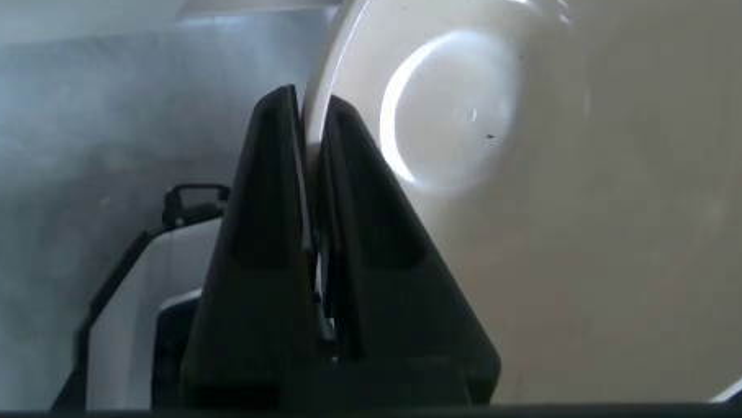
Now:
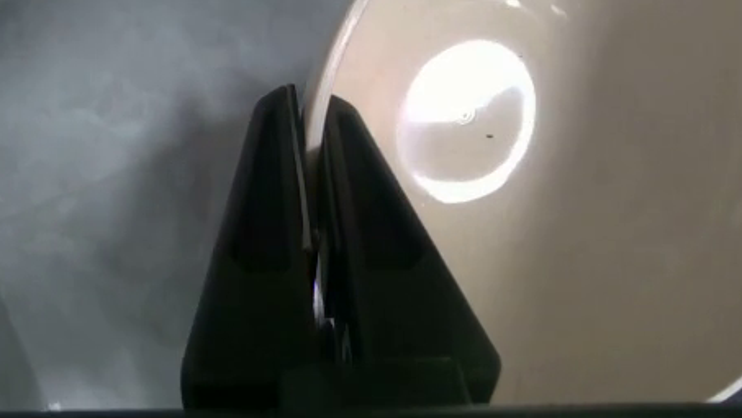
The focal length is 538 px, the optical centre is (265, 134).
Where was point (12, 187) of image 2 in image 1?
out of view
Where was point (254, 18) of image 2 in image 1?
[157, 100]
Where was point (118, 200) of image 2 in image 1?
[22, 214]
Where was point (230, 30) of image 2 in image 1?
[137, 104]
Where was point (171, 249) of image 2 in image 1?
[54, 260]
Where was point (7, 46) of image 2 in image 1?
out of view
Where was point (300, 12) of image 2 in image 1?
[191, 103]
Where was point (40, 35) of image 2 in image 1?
out of view
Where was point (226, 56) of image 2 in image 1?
[131, 122]
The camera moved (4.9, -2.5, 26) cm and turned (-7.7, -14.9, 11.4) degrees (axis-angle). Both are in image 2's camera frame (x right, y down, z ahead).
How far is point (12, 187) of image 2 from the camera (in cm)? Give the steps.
Same point in image 1: out of view, so can't triangulate
Estimated depth ≈ 65.0 cm
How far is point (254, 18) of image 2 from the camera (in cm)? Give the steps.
Same point in image 1: (157, 100)
Lens distortion: small
Corrected for the turn = (157, 100) rotated by (7.7, 14.9, -11.4) degrees = (285, 36)
Disparity in x = 285 - 254 = 31 px
Pixels from centre = 285 - 265 = 20 px
Depth = (focal length · move right - pixels from centre · move ahead) / disparity = (538 · 4.9 - 20 · 26) / 31 = (2636.2 - 520) / 31 = 2116.2 / 31 = 68.3 cm
